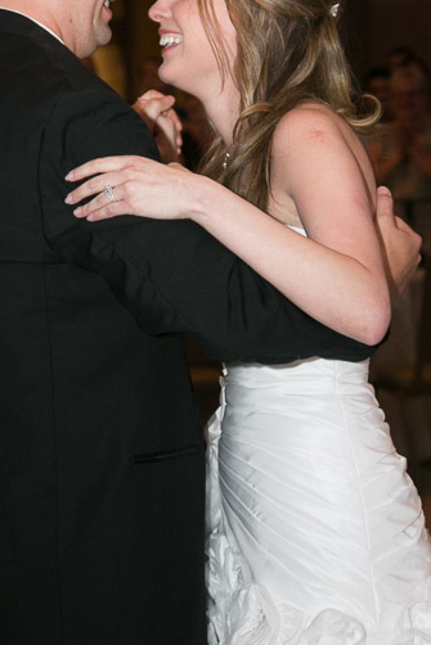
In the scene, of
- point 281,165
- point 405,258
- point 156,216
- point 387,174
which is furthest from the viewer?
point 387,174

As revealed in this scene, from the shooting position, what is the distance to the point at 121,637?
173 centimetres

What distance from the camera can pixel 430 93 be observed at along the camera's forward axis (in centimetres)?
798

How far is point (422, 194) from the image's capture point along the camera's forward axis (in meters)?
7.30

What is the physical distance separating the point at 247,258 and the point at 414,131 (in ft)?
19.5

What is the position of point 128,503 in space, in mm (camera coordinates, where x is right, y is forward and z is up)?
(-106, 1721, -219)

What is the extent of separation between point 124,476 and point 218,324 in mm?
233

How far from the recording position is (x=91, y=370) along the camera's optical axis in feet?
5.52

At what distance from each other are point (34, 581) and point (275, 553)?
1.45 feet

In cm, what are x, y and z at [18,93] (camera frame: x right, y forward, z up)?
(-23, 164, 27)

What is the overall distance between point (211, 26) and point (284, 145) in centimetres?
27

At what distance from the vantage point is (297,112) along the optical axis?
6.49 feet

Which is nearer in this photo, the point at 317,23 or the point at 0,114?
the point at 0,114

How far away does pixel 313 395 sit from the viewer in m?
2.09

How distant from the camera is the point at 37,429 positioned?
1691mm

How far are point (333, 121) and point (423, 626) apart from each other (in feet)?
2.38

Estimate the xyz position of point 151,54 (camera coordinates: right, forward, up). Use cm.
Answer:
(-66, 1450, 275)

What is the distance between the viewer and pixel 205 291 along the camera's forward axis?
5.30 ft

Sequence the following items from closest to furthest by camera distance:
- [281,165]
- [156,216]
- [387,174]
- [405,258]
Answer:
1. [156,216]
2. [281,165]
3. [405,258]
4. [387,174]

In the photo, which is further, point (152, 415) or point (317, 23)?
point (317, 23)

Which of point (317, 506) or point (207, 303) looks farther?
point (317, 506)

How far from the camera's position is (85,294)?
1.67m

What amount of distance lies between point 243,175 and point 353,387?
0.36 m
